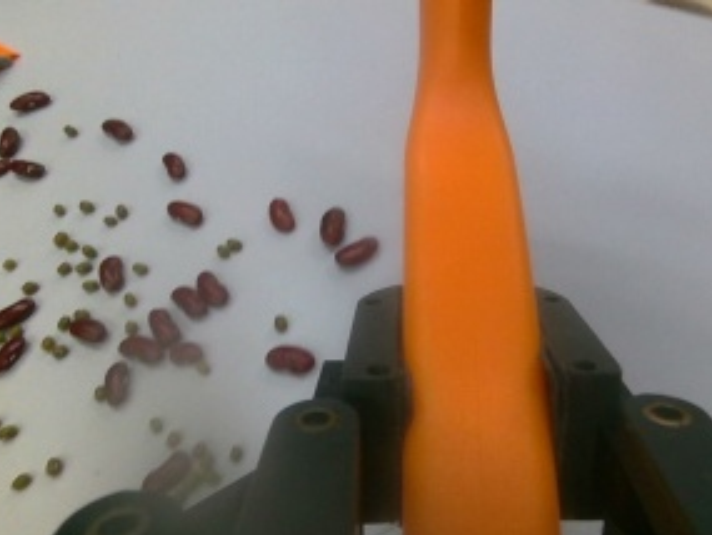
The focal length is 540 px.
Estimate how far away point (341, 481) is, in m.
0.06
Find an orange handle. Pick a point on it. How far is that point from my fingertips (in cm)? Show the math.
Where the fingertips would meet: at (451, 340), depth ~ 11.2 cm
Orange handle: at (480, 513), depth ~ 7.2 cm
Ahead = object depth - fingertip depth = 7.2 - 11.2 = -4.0 cm
Right of the fingertips ~ 0.1 cm
Down from the fingertips ~ 2.0 cm
Straight-line distance = sqrt(ahead**2 + right**2 + down**2) = sqrt((-4.0)**2 + 0.1**2 + 2.0**2) = 4.5 cm
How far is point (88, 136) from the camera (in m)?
0.24
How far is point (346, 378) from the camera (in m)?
0.08
